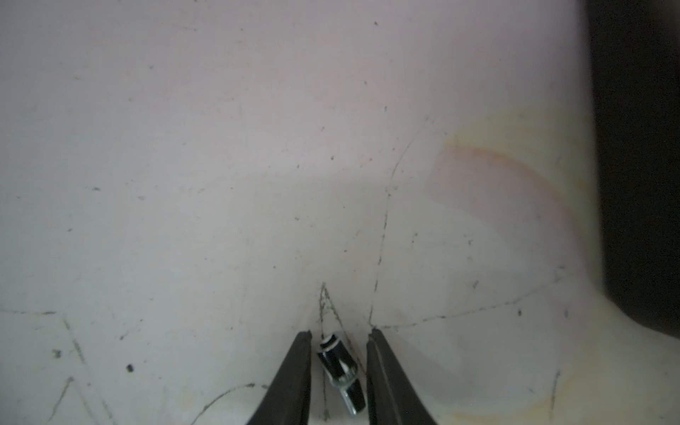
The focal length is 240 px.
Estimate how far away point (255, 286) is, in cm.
10.1
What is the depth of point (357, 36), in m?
0.11
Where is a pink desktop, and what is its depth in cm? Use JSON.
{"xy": [220, 184], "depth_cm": 10.4}
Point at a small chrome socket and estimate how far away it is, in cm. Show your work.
Position in the image: (340, 367)
Edges: (330, 382), (357, 366)
Apparent span = √((357 − 330)² + (382 − 366)²) = 31 px
Real span ≈ 1.2 cm
Depth = focal length × real span ÷ apparent span = 240 × 1.2 ÷ 31 = 9.3 cm
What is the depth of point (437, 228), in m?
0.10
